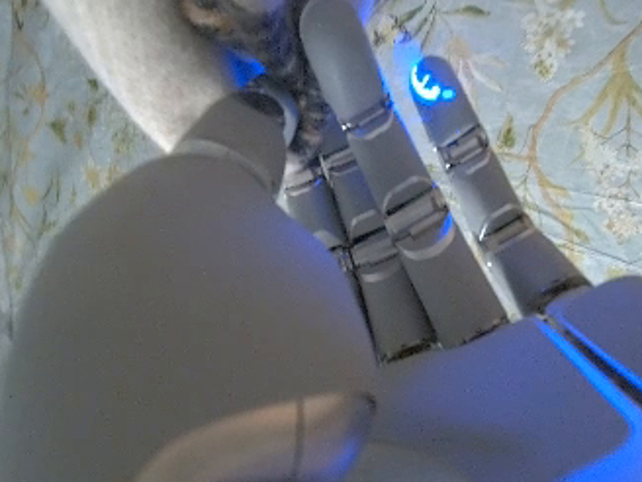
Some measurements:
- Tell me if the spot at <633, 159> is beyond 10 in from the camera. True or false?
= True.
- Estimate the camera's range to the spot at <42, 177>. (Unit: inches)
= 37.7
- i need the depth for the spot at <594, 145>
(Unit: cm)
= 54.7
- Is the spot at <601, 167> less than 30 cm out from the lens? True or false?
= False.
